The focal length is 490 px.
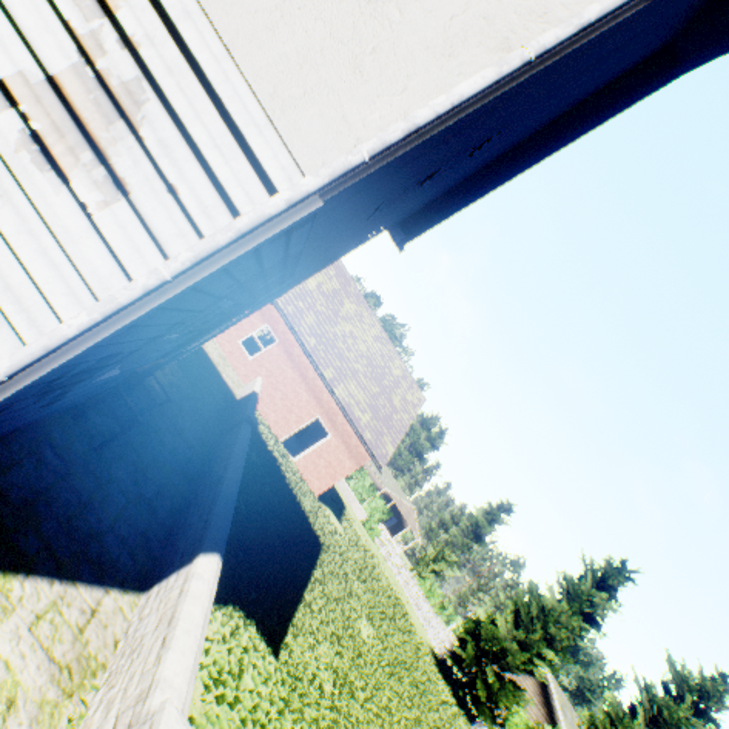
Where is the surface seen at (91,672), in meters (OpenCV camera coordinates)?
(-2.31, 2.58, 4.16)

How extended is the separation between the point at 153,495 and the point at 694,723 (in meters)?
25.1

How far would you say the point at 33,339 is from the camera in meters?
2.66

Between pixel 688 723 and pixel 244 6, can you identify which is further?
pixel 688 723

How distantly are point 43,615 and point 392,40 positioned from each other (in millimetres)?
4996

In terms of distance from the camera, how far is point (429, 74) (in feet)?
9.56

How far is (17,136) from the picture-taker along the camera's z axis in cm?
255

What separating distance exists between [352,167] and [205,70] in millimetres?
1006

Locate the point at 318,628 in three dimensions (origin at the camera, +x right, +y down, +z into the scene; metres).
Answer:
(-1.08, 5.85, 11.30)

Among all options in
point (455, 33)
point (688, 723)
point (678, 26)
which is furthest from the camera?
point (688, 723)

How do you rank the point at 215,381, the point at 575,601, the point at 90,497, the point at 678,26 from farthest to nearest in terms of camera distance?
1. the point at 575,601
2. the point at 215,381
3. the point at 678,26
4. the point at 90,497

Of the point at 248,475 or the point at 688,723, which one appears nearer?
the point at 248,475

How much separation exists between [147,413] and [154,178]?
5.35 m

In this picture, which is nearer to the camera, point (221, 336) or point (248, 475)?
point (248, 475)

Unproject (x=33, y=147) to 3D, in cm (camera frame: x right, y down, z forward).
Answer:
(-184, -121, 257)

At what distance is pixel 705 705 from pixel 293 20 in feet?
93.6

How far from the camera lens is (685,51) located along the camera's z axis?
7689 mm

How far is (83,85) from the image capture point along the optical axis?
8.47 ft

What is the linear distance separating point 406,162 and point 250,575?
8.11 metres

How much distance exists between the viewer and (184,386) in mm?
12303

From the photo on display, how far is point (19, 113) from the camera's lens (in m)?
2.54

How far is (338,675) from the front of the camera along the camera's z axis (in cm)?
1054

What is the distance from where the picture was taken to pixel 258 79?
2.74 metres
